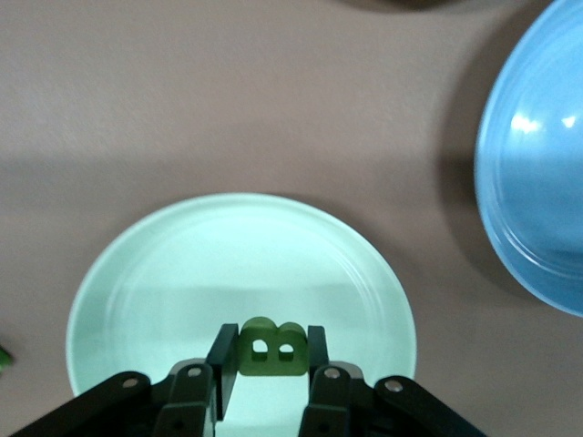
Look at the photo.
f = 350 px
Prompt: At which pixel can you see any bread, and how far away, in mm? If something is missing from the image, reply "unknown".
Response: unknown

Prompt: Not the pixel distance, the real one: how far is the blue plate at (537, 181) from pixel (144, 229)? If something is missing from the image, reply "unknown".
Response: 221mm.

